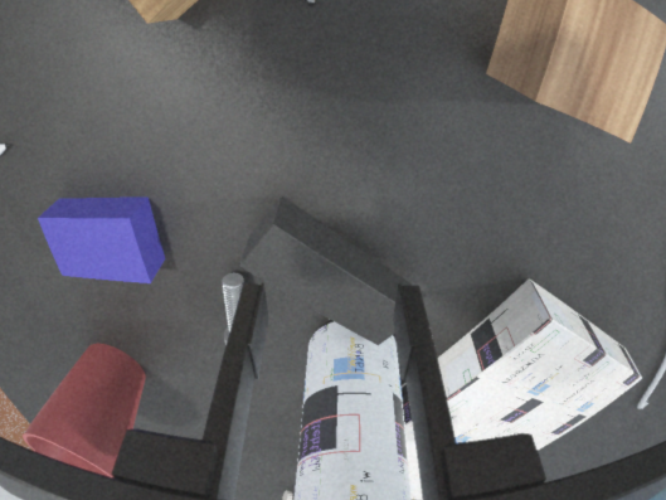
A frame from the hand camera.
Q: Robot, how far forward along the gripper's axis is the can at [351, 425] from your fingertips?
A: 23 mm or so.
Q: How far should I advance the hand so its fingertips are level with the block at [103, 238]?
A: Approximately 77 mm.
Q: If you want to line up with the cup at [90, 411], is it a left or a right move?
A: Left, that's it.
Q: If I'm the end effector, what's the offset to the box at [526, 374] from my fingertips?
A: About 118 mm to the right, 121 mm down and 60 mm forward.
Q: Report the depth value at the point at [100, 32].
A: The point at [100, 32] sits about 138 mm away.
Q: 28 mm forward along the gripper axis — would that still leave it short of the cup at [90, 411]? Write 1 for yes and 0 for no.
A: 1
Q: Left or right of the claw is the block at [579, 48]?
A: Right, I think.
